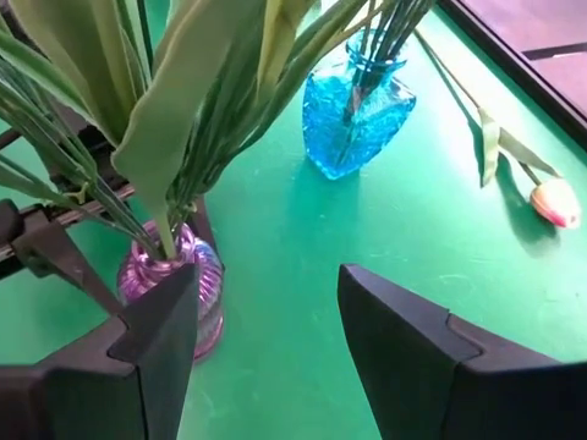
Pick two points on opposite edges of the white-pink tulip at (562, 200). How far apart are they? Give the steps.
True size ≈ 3.6 cm
Edge pixels: (545, 218), (573, 190)
Size in pixels = sqrt((573 - 545)^2 + (218 - 190)^2) = 40 px
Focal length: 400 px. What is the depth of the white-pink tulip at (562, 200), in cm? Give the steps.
Distance from the camera = focal length * true size / size in pixels = 400 * 3.6 / 40 = 36.0 cm
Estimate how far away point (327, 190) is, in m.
0.38
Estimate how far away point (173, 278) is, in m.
0.09
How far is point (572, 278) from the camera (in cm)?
33.9
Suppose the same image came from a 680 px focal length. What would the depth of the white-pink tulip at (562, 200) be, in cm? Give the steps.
Distance from the camera = focal length * true size / size in pixels = 680 * 3.6 / 40 = 61.2 cm
